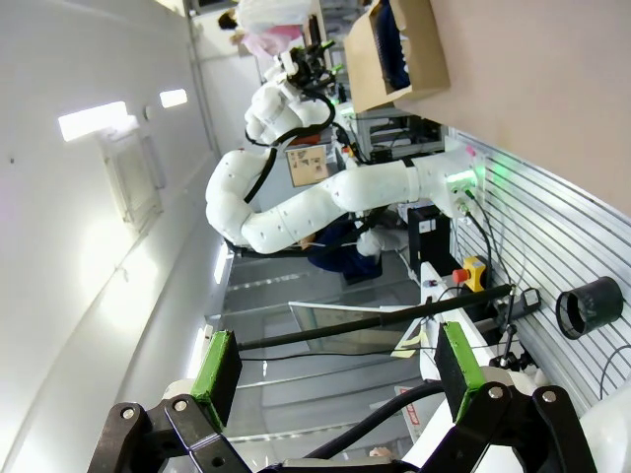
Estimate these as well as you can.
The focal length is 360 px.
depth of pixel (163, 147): 3.75 metres
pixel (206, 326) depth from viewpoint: 3.84 metres
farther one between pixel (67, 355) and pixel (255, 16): pixel (255, 16)
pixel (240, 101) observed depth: 6.01 metres
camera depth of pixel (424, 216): 2.31 metres
